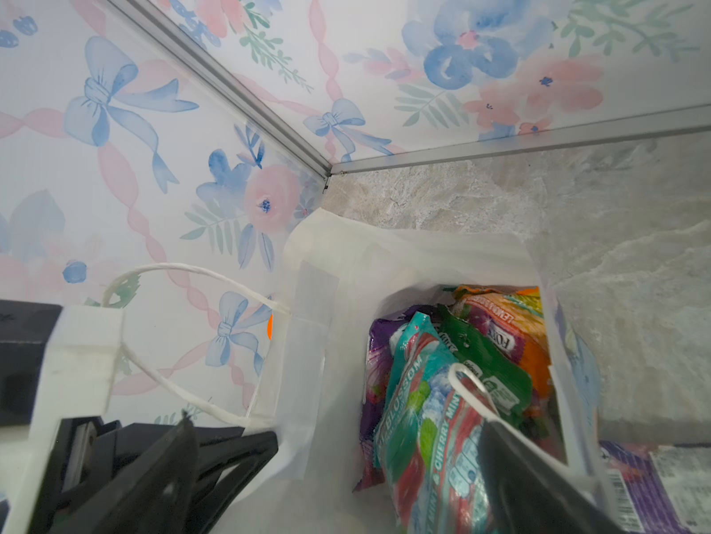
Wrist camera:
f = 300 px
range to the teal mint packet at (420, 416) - 19.6 cm
